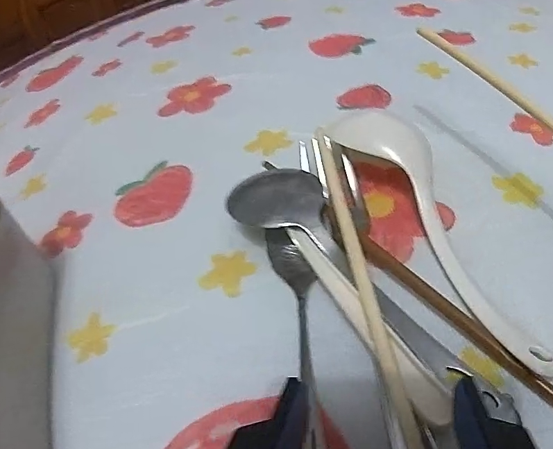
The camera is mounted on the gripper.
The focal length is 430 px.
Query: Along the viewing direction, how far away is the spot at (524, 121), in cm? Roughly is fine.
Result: 23
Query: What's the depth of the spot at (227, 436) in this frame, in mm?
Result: 139
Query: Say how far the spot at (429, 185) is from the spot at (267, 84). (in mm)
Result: 164
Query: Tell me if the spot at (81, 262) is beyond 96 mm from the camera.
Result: yes
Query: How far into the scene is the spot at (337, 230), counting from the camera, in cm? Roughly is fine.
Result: 17
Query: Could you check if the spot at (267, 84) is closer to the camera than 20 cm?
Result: no
